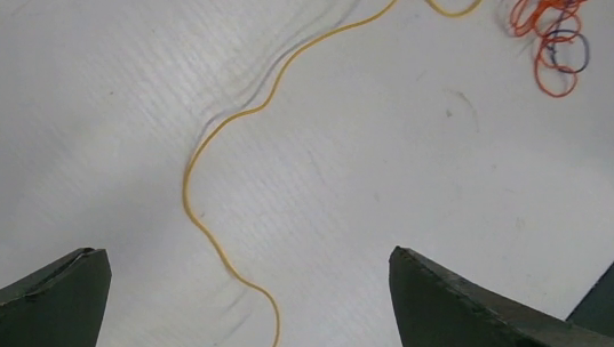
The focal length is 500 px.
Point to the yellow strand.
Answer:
(241,114)

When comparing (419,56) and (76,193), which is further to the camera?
(419,56)

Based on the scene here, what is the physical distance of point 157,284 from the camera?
27.4 centimetres

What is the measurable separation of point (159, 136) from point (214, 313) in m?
0.112

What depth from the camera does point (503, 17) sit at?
364 mm

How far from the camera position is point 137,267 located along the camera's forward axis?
0.876 feet

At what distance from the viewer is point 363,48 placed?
314 mm

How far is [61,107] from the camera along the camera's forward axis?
0.238 m

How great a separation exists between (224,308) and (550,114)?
286 millimetres

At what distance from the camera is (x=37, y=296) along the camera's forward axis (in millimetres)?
94

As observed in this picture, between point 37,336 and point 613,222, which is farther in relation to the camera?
point 613,222

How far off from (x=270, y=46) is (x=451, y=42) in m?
0.131

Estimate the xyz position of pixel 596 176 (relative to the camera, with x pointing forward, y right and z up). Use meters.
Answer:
(0.438, 0.239, -0.003)

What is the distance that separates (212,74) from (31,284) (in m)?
0.187

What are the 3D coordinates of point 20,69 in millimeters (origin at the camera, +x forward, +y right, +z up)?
(227, -138, 51)

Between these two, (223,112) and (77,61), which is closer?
(77,61)

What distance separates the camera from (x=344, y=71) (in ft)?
1.020

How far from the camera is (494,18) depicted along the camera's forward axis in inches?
14.15
